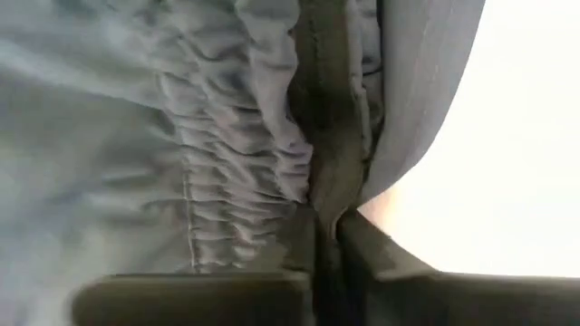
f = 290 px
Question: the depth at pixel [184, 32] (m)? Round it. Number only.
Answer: 0.10

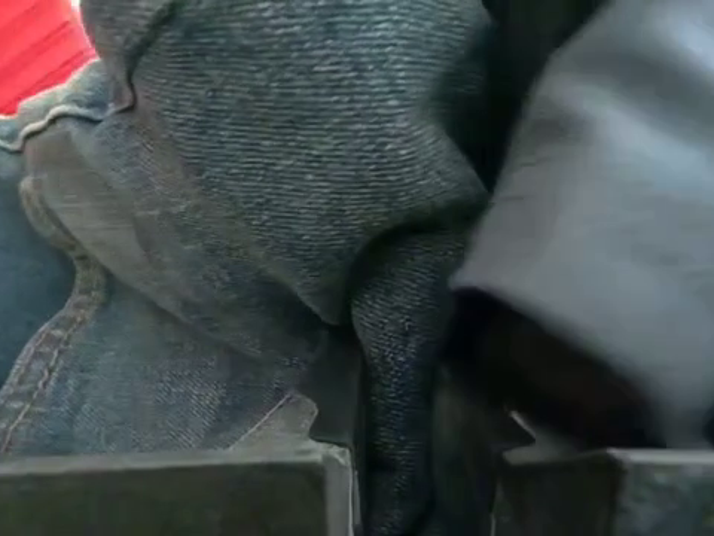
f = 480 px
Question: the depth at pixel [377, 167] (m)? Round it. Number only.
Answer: 0.08

